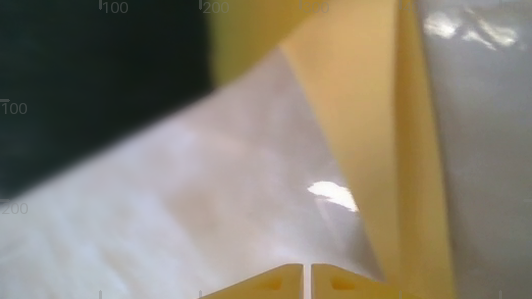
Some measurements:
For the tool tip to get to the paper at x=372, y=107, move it 15 millimeters to the right, 37 millimeters up and 16 millimeters forward.
